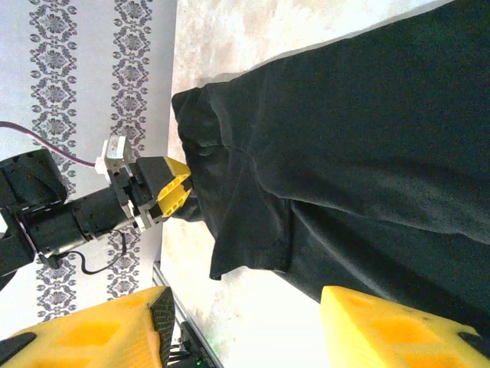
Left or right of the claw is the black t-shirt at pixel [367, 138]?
right
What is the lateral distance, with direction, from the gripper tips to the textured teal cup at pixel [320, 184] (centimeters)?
There isn't a textured teal cup in this view.
